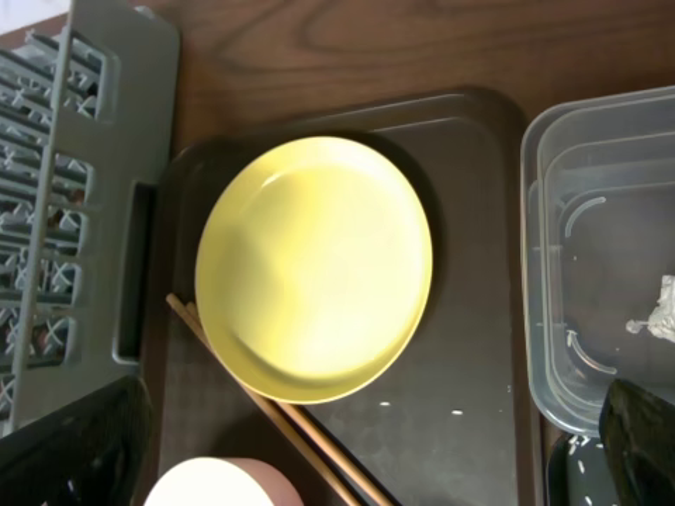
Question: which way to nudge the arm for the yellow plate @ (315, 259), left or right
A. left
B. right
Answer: A.

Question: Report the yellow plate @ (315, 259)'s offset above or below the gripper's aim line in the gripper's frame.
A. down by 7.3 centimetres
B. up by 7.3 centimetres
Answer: A.

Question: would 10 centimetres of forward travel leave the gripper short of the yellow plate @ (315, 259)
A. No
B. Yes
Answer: B.

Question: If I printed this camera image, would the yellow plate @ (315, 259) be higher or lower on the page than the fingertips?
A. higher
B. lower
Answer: A.

